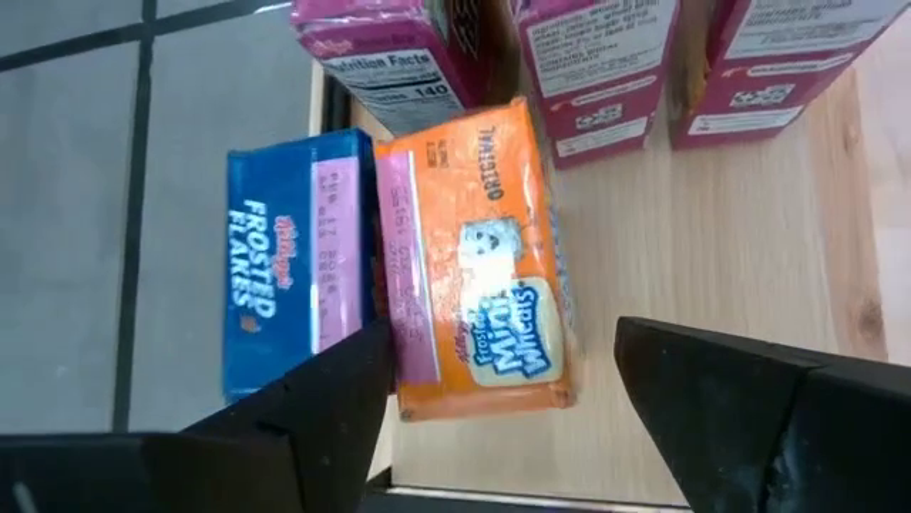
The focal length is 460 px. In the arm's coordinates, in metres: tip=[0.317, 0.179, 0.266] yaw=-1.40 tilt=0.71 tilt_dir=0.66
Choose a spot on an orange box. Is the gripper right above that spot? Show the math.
Orange box: at (484, 271)
Going straight down, the gripper lands at: (502, 341)
Offset right in the picture: about 0.002 m
Offset up in the picture: about 0.014 m
Picture right, in the arm's axes = (cos(yaw), sin(yaw)) = (cos(-1.40), sin(-1.40)) = (0.170, -0.985)
Picture up, in the arm's axes = (-sin(yaw), cos(yaw)) = (0.985, 0.170)
Move = offset right * picture right + offset up * picture up = 0.002 * (0.170, -0.985) + 0.014 * (0.985, 0.170) = (0.014, 0.000) m
Goal = tip + move = (0.317, 0.179) + (0.014, 0.000) = (0.331, 0.179) m
Length of the move = sqrt(0.014^2 + 0.000^2) = 0.014 m
Lined up (within 0.02 m)? 0.014 < 0.02, so yes
